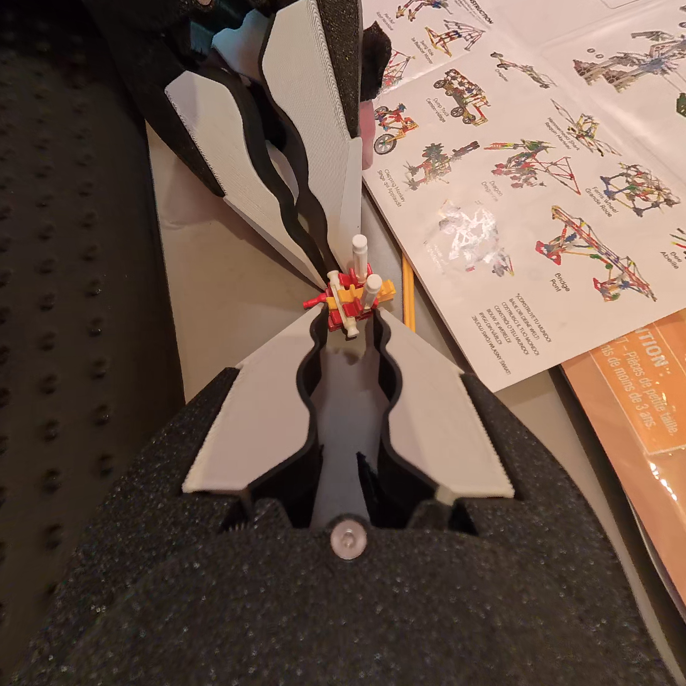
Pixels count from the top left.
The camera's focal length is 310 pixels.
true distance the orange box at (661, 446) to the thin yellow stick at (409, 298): 11.7 centimeters.
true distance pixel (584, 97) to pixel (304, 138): 18.0 centimeters.
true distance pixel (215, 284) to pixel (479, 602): 17.6 centimeters.
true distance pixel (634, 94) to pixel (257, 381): 26.1 centimeters.
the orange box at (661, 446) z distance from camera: 11.9 centimeters.
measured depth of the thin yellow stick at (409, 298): 15.7 centimeters.
